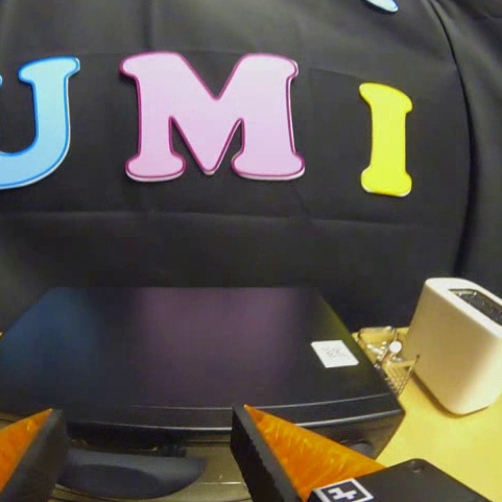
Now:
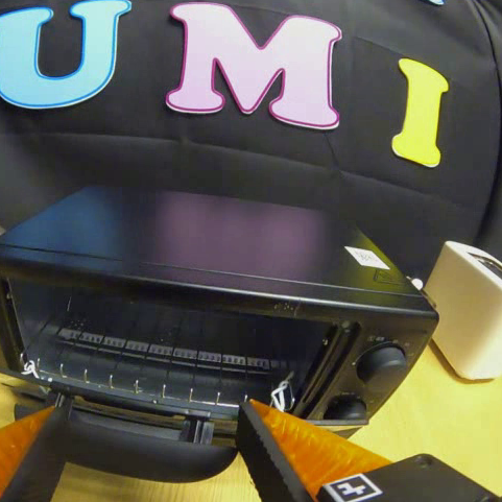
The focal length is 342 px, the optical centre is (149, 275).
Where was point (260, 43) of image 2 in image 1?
[215, 92]
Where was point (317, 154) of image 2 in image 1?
[285, 205]
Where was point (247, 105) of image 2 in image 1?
[209, 165]
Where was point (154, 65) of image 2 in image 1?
[110, 130]
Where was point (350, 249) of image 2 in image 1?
[316, 346]
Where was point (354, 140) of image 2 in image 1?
[321, 183]
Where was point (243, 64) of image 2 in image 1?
[200, 119]
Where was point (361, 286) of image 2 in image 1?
[325, 397]
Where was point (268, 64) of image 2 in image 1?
[226, 115]
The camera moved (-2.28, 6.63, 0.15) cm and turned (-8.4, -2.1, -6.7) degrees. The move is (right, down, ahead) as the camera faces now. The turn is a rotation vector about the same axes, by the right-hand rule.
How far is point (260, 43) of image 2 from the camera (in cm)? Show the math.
Match in image 1: (215, 92)
Lens distortion: too large to triangulate
Estimated depth ≈ 51.2 cm
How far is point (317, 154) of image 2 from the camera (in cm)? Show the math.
Match in image 1: (285, 205)
Lens distortion: too large to triangulate
Estimated depth ≈ 60.4 cm
